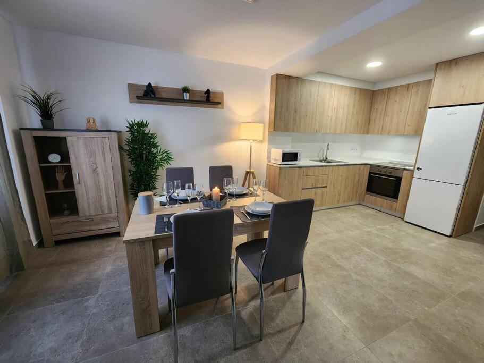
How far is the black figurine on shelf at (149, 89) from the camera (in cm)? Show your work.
Edge pixels: (150, 82), (150, 97)
Real span ~ 22.0 cm
Span in pixels = 97 - 82 = 15 px
Focal length ~ 200 px
Depth = focal length * real span / span in pixels = 200 * 22.0 / 15 = 293.3 cm
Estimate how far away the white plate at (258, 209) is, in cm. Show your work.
Edge pixels: (244, 207), (272, 207)
Real span ~ 23.4 cm
Span in pixels = 272 - 244 = 28 px
Depth = focal length * real span / span in pixels = 200 * 23.4 / 28 = 167.1 cm
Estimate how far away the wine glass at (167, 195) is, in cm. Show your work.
Edge pixels: (167, 181), (169, 207)
Real span ~ 23.6 cm
Span in pixels = sqrt((169 - 167)**2 + (207 - 181)**2) = 26 px
Depth = focal length * real span / span in pixels = 200 * 23.6 / 26 = 181.5 cm
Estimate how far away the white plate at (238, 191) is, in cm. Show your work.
Edge pixels: (228, 191), (248, 190)
Real span ~ 21.3 cm
Span in pixels = sqrt((248 - 228)**2 + (191 - 190)**2) = 20 px
Depth = focal length * real span / span in pixels = 200 * 21.3 / 20 = 213.0 cm
